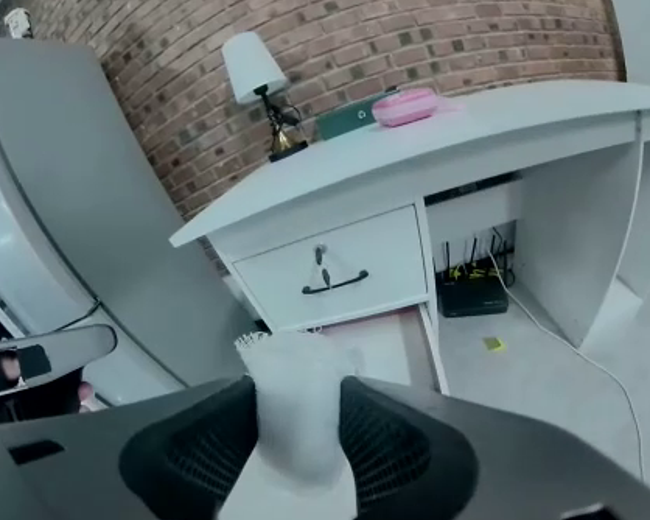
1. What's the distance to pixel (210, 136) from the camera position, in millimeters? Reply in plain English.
Pixel (210, 136) appears at a camera distance of 773 millimeters.
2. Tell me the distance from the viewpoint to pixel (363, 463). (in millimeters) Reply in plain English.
From the lens, pixel (363, 463) is about 76 millimeters away.
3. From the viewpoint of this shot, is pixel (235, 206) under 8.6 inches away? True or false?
False
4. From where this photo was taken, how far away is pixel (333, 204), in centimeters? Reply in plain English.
The depth of pixel (333, 204) is 33.1 centimeters.
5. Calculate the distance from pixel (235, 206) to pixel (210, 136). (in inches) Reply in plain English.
Taking depth into account, pixel (235, 206) and pixel (210, 136) are 26.3 inches apart.
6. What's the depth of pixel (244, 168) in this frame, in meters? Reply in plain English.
The camera sees pixel (244, 168) at a depth of 0.848 meters.
